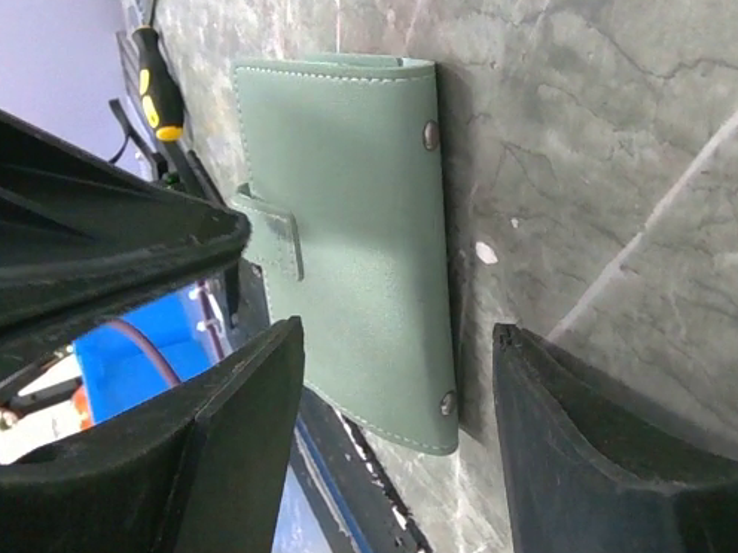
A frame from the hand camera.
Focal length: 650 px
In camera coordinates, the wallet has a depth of 16 centimeters.
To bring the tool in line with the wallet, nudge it left.
